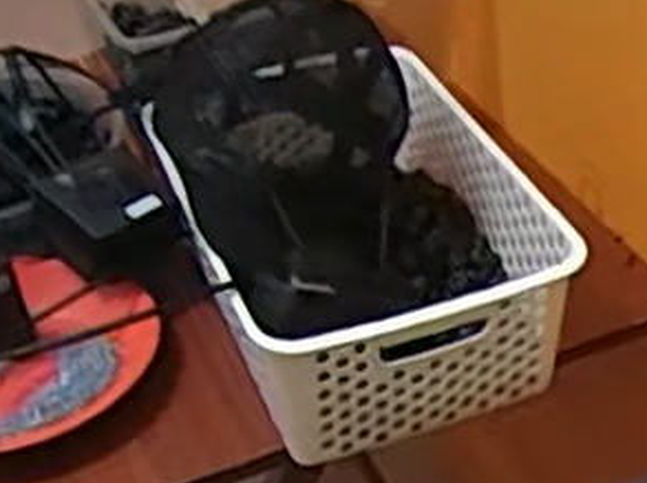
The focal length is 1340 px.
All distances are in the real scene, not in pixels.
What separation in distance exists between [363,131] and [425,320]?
29.7cm

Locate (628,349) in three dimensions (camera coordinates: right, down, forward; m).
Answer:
(0.214, 0.076, 0.939)

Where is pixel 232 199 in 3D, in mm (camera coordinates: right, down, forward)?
(-57, -26, 838)

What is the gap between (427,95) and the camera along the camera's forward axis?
998mm

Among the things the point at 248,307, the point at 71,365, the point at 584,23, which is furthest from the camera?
the point at 584,23

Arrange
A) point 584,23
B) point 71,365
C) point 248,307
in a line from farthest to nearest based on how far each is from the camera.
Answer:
1. point 584,23
2. point 71,365
3. point 248,307

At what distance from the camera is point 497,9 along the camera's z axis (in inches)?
48.65

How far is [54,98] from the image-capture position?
118.8 cm

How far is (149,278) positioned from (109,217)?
53 millimetres

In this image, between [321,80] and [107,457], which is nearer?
[107,457]

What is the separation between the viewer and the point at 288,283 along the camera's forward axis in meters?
0.794

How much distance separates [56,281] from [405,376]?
0.989ft

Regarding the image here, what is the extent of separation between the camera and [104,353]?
89.9cm

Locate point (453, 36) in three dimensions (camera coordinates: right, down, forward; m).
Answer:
(0.126, -0.199, 1.291)

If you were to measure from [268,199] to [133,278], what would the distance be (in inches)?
6.01

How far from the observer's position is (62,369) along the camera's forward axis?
900mm

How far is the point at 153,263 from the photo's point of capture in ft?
3.121

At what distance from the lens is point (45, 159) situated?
1.055m

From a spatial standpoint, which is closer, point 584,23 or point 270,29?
point 270,29

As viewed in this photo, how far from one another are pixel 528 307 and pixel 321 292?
0.415 ft

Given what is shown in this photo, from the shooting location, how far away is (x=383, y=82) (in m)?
1.009

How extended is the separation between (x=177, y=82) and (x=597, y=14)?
0.368 m

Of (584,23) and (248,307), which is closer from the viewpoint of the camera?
(248,307)
